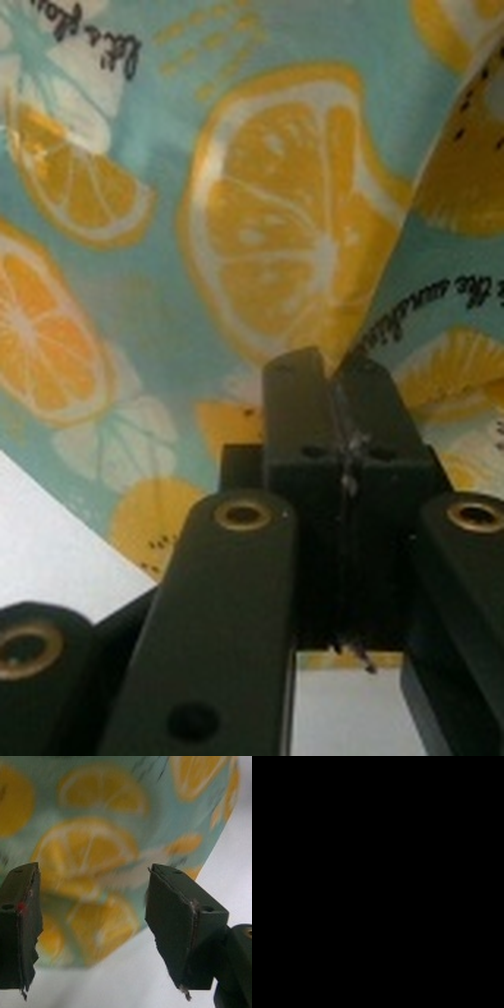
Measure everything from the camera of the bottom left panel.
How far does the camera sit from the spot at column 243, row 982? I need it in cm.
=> 6.7 centimeters.
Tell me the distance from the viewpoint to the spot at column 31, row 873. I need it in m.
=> 0.089 meters.
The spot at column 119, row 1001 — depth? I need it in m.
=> 0.154 meters.
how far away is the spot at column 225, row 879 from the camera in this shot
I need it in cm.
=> 22.2 centimeters.
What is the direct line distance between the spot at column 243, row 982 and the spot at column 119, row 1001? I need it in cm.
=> 10.1 centimeters.
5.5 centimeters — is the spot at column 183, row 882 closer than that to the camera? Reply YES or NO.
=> NO.
